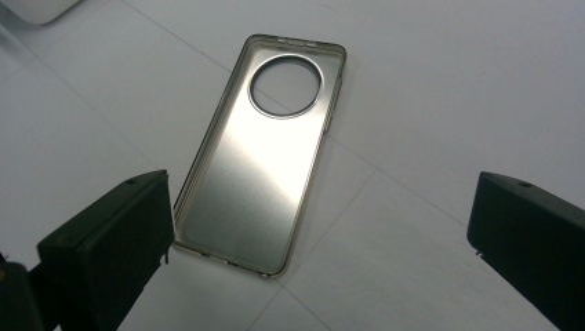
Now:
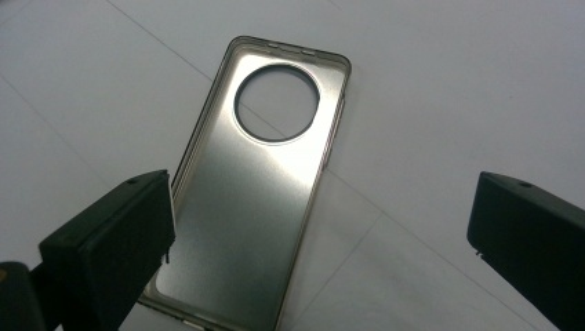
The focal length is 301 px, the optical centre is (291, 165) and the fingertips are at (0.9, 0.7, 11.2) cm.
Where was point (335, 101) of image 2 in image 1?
[333, 83]
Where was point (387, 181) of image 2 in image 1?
[379, 143]
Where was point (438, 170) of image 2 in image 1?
[424, 134]
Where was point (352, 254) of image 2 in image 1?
[352, 202]
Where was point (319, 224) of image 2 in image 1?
[323, 178]
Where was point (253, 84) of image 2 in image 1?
[265, 73]
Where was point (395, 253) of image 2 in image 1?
[389, 200]
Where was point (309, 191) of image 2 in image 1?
[312, 155]
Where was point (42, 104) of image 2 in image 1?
[91, 96]
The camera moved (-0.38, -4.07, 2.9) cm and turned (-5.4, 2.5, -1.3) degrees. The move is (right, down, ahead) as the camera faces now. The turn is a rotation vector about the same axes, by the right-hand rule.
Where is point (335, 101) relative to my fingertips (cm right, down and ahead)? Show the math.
Match in image 1: (333, 83)
Lens distortion: small
With the camera's turn undone = (333, 83) rotated by (5.4, -2.5, 1.3) degrees = (323, 53)
Shift in y = 53 - 101 = -48 px
Pixels from centre = 53 - 165 = -112 px
Depth = (focal length * move down - pixels from centre * move ahead) / shift = (301 * (-4.07) - (-112) * 2.9) / (-48) = (-1225.07 - (-324.8)) / (-48) = -900.27 / (-48) = 18.8 cm
Right of the camera = (x - centre x) * depth / focal length = (335 - 291) * 18.8 / 301 = 2.7 cm
Down from the camera = (y - centre y) * depth / focal length = (101 - 165) * 18.8 / 301 = -4.0 cm
From the fingertips = (right, down, depth) - fingertips = (2.7, -4.0, 18.8) - (0.9, 0.7, 11.2) = (1.8, -4.7, 7.6) cm
If I closed now, would that point be between the fingertips? no
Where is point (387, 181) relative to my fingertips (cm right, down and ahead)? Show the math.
Match in image 1: (379, 143)
Lens distortion: small
With the camera's turn undone = (379, 143) rotated by (5.4, -2.5, 1.3) degrees = (367, 116)
Shift in y = 116 - 181 = -65 px
Pixels from centre = 116 - 165 = -49 px
Depth = (focal length * move down - pixels from centre * move ahead) / shift = (301 * (-4.07) - (-49) * 2.9) / (-65) = (-1225.07 - (-142.1)) / (-65) = -1082.97 / (-65) = 16.7 cm
Right of the camera = (x - centre x) * depth / focal length = (387 - 291) * 16.7 / 301 = 5.3 cm
Down from the camera = (y - centre y) * depth / focal length = (181 - 165) * 16.7 / 301 = 0.9 cm
From the fingertips = (right, down, depth) - fingertips = (5.3, 0.9, 16.7) - (0.9, 0.7, 11.2) = (4.4, 0.2, 5.5) cm
If I closed now, would that point be between the fingertips? no
